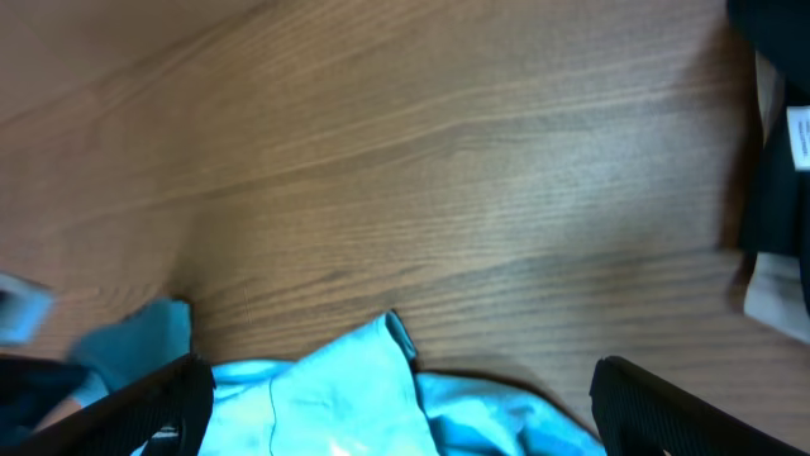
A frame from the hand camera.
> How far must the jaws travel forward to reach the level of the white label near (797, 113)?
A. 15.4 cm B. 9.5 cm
B
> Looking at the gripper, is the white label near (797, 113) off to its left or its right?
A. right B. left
A
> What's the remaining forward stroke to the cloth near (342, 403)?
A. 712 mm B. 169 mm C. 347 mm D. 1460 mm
B
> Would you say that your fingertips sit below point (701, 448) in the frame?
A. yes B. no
B
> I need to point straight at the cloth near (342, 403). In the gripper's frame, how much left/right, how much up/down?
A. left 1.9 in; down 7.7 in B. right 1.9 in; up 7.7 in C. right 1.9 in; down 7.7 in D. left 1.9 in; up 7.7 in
A
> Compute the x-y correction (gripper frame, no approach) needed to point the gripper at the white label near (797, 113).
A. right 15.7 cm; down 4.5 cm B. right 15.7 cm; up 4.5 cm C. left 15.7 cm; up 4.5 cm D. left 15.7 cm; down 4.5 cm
B
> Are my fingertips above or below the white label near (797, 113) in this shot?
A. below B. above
A
